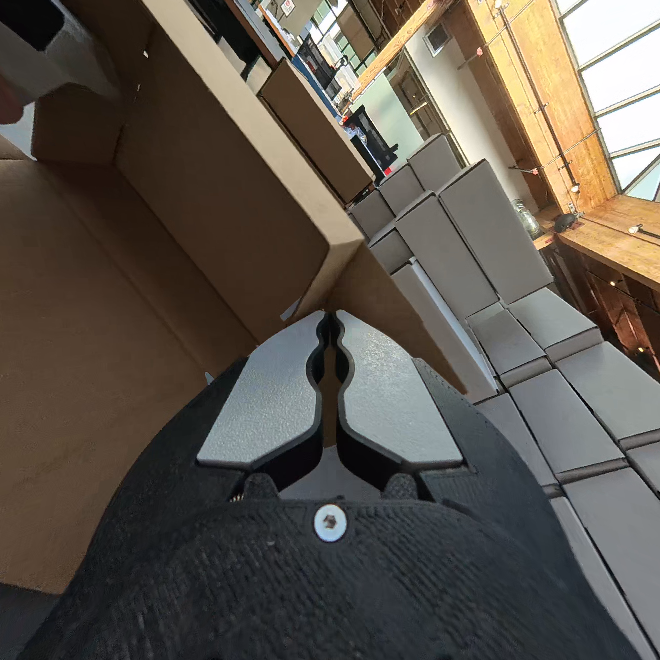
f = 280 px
From this vantage point, how far off is the point at column 589, row 369?
Options: 0.285 metres | 0.135 metres | 0.064 metres | 0.603 metres
0.285 metres
What's the distance to the point at column 170, row 17 from the camera position?
Options: 0.033 metres | 0.105 metres | 0.059 metres | 0.018 metres
0.105 metres
Compute the norm of the vector from the point at column 73, row 533 to the point at column 568, row 81.
Options: 11.231 metres | 7.556 metres
7.556 metres
Can you tell how far the point at column 548, row 351 is from the camera?
Options: 0.158 metres | 0.040 metres | 0.079 metres | 0.314 metres
0.314 metres
Next: the point at column 360, row 85 or the point at column 73, row 533, which is closer to the camera?
Options: the point at column 360, row 85 | the point at column 73, row 533
the point at column 73, row 533
Do you think the point at column 270, row 299 or the point at column 568, row 81 is closer to the camera?
Options: the point at column 568, row 81 | the point at column 270, row 299
the point at column 270, row 299
